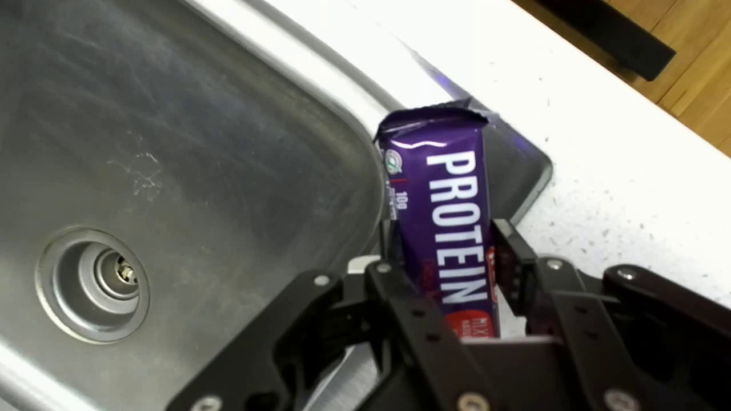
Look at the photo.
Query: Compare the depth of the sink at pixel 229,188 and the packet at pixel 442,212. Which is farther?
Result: the sink
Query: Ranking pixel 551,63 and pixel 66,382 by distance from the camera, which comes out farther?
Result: pixel 66,382
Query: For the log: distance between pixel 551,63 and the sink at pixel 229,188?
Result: approximately 265 mm
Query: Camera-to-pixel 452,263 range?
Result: approximately 152 mm
